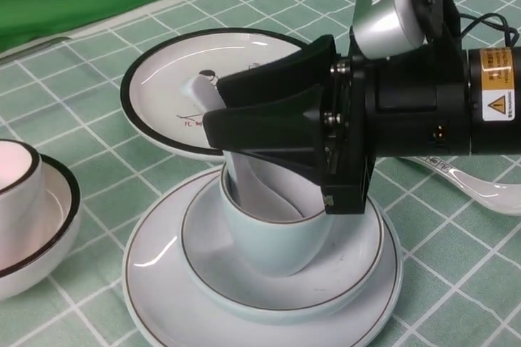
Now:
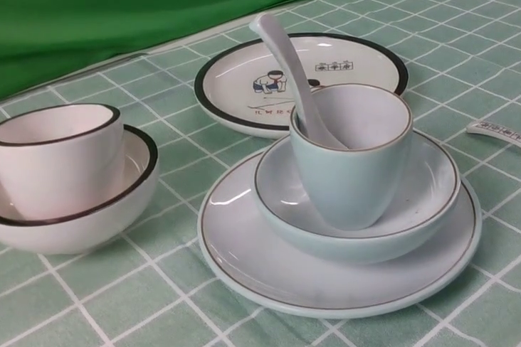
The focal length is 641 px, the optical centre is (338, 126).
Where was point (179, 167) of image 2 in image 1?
[103, 188]
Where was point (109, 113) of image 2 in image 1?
[28, 158]
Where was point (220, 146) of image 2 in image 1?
[148, 162]
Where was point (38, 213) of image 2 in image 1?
out of view
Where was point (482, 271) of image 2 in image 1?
[401, 321]
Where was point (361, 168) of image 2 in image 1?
[288, 236]
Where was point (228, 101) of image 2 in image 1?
[156, 109]
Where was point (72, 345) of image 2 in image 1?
out of view
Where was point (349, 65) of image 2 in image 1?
hidden
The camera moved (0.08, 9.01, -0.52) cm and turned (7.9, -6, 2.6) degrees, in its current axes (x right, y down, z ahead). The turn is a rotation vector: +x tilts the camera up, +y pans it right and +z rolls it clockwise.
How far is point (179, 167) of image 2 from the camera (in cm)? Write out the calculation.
Match in image 1: (103, 188)
Lens distortion: small
With the camera's turn undone = (103, 188) rotated by (-7.9, 6, -2.6) degrees = (177, 285)
Disparity in y = 285 − 167 = 118 px
Pixels from centre = 285 − 126 = 159 px
Depth = (focal length × move down − pixels from centre × move ahead) / disparity = (641 × 9.01 − 159 × (-0.52)) / 118 = (5775.41 − (-82.68)) / 118 = 5858.09 / 118 = 49.6 cm
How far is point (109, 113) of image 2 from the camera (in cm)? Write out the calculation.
Match in image 1: (28, 158)
Lens distortion: small
With the camera's turn undone = (28, 158) rotated by (-7.9, 6, -2.6) degrees = (106, 257)
Disparity in y = 257 − 113 = 144 px
Pixels from centre = 257 − 126 = 131 px
Depth = (focal length × move down − pixels from centre × move ahead) / disparity = (641 × 9.01 − 131 × (-0.52)) / 144 = (5775.41 − (-68.12)) / 144 = 5843.53 / 144 = 40.6 cm
